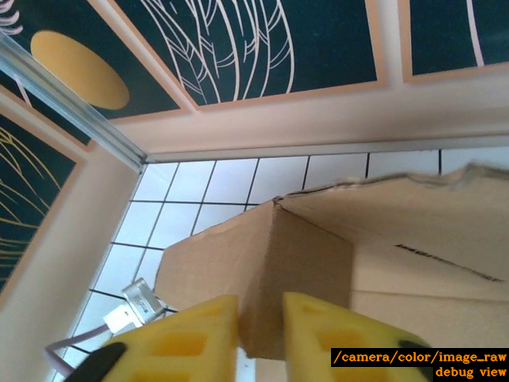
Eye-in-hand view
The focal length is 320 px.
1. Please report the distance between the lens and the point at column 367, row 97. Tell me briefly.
Close to 0.452 m.
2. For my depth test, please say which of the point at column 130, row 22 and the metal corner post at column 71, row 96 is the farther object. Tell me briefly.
I think the metal corner post at column 71, row 96.
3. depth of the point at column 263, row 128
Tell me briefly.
Its depth is about 0.579 m.
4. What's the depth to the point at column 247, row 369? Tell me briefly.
Its depth is about 0.422 m.
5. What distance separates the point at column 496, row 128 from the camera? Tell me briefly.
It's roughly 0.434 m from the lens.
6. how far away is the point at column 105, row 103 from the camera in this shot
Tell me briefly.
Its depth is about 0.640 m.
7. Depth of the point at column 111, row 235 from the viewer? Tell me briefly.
Close to 0.679 m.
